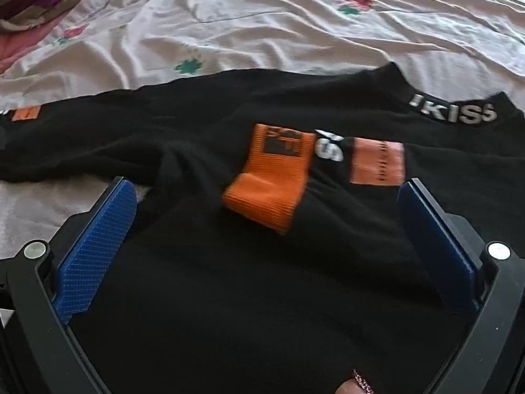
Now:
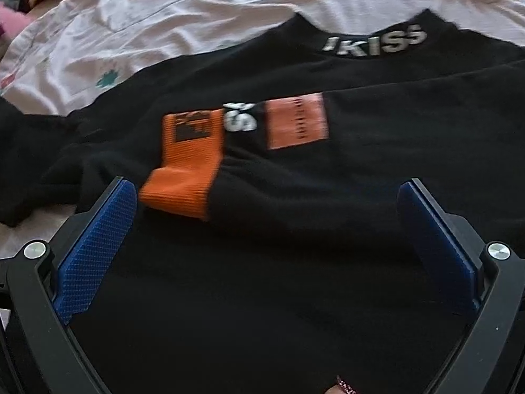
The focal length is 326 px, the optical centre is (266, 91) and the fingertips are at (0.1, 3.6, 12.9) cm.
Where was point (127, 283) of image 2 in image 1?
[177, 280]
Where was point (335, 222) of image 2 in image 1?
[402, 259]
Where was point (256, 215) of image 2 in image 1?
[335, 239]
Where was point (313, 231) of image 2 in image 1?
[382, 263]
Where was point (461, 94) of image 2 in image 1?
[514, 175]
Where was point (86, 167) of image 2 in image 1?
[165, 152]
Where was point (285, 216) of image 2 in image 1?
[358, 246]
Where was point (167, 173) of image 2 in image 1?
[252, 180]
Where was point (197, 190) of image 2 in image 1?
[282, 204]
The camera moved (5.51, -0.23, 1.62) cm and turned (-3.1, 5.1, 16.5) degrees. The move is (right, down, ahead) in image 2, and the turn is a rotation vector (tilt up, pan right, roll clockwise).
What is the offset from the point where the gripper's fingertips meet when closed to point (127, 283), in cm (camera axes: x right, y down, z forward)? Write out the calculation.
Match in image 1: (177, 280)
Lens distortion: too large to triangulate
Depth ≈ 15.7 cm
Right of the camera ≈ -8.3 cm
Down from the camera ≈ 11.4 cm
Offset = (right, down, depth) − fingertips = (-8.3, 11.4, 15.7) − (0.1, 3.6, 12.9) = (-8.4, 7.8, 2.8) cm
If I closed now, would that point be between the fingertips? no
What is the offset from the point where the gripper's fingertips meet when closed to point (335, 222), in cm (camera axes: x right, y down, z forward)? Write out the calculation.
Match in image 1: (402, 259)
Lens distortion: too large to triangulate
Depth ≈ 16.4 cm
Right of the camera ≈ 3.7 cm
Down from the camera ≈ 7.1 cm
Offset = (right, down, depth) − fingertips = (3.7, 7.1, 16.4) − (0.1, 3.6, 12.9) = (3.6, 3.5, 3.5) cm
If I closed now, would that point be between the fingertips? no
